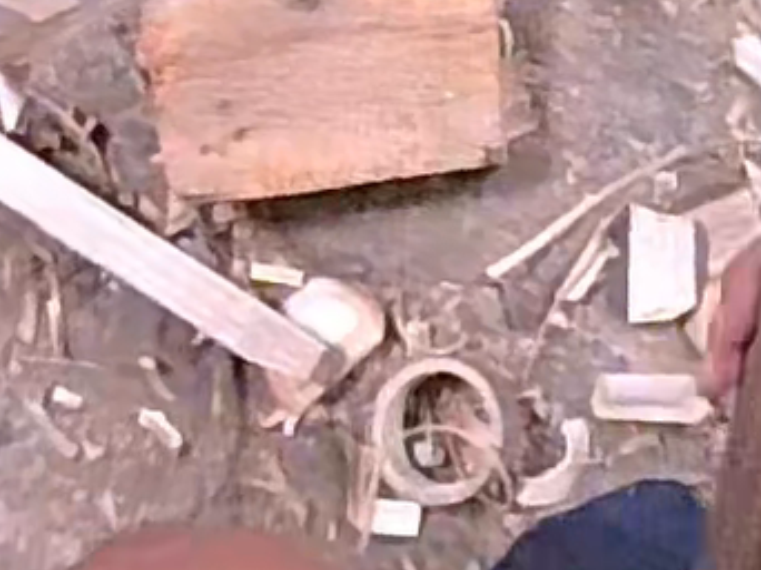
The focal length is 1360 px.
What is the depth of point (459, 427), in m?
0.641
